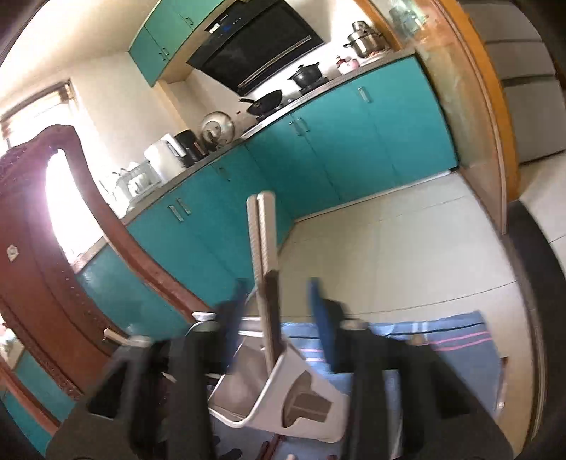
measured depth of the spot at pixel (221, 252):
4 ft
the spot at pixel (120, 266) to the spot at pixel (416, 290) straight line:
4 ft
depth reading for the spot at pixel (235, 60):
4 ft
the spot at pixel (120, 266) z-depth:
2 ft
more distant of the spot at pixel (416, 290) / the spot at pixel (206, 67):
The spot at pixel (206, 67)
